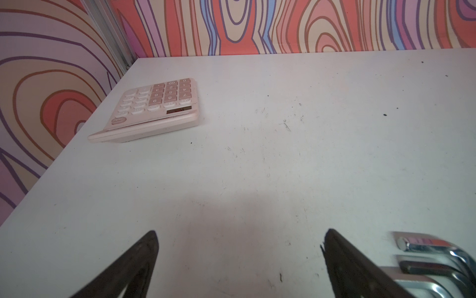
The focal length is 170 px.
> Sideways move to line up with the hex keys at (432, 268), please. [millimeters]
right by 151
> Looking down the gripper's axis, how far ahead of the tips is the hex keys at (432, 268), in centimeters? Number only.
1.2
